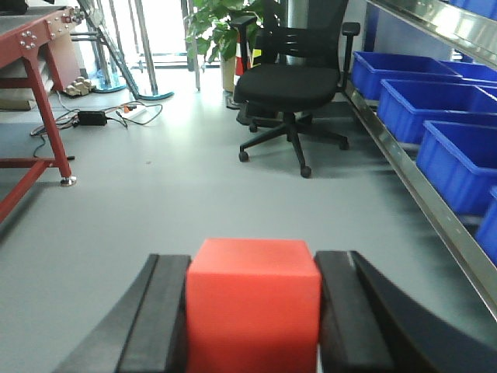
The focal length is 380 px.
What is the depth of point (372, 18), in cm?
221.1
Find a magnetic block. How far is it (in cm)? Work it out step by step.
Pixel: (254, 289)
Edges: (186, 305), (319, 305)
Span in the image = 319 − 186 = 133 px
Real span ≈ 3.2 cm
Distance from the camera = focal length × real span ÷ span in the image = 380 × 3.2 ÷ 133 = 9.1 cm
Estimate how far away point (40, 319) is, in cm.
132.2
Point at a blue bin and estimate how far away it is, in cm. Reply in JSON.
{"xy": [456, 158], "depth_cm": 121.6}
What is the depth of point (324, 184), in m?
1.962
